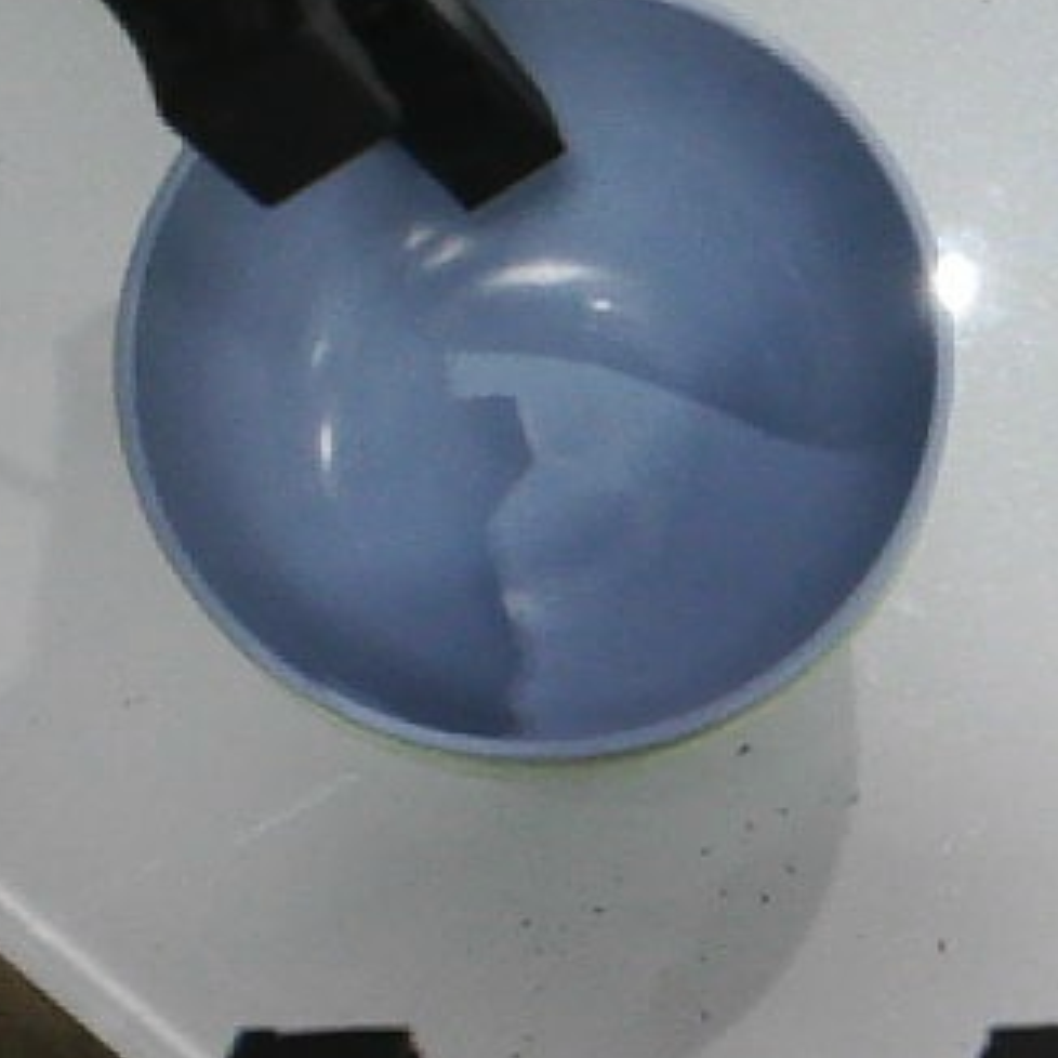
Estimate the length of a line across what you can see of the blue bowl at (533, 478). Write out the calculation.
Physical span ≈ 13.5 cm
Edges: (194, 586), (897, 188)
Span in the image = √((897 - 194)² + (586 - 188)²) = 808 px
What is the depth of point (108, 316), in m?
0.351
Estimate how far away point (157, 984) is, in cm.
31.1
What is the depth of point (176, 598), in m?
0.332
